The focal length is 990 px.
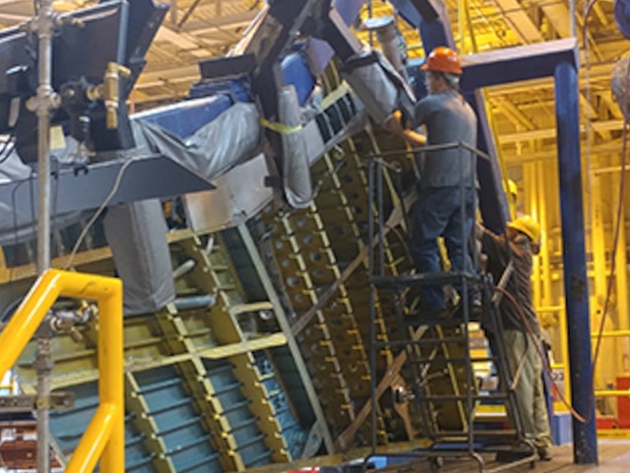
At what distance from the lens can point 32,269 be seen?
5749 millimetres

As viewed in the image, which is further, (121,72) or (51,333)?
(121,72)

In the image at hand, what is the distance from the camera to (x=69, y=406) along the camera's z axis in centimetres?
280

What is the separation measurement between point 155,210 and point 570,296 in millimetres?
4312

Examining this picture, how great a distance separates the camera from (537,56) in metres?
9.14

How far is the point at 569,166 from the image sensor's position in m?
8.77

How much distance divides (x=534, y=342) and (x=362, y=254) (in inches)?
77.1

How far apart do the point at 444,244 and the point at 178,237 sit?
307 centimetres

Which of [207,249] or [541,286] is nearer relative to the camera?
[207,249]

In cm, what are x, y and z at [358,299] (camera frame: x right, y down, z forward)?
(37, 54, 847)

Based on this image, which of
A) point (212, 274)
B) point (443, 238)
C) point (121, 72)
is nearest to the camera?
point (121, 72)

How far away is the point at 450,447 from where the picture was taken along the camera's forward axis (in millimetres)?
8754

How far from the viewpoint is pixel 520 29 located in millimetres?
15823

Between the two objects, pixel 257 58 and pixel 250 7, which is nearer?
pixel 257 58

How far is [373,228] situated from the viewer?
796 centimetres

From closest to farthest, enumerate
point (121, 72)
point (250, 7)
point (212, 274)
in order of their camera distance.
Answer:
point (121, 72) < point (212, 274) < point (250, 7)

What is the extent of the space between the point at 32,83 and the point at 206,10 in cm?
1371

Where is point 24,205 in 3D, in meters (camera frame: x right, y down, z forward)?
(-1.36, -0.14, 4.71)

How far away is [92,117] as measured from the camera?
347 cm

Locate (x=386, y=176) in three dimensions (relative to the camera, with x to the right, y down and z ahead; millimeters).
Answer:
(616, -517, 8540)

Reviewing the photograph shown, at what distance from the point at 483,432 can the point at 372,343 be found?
9.71 ft

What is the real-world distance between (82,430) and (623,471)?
460 cm

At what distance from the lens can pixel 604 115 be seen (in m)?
20.4
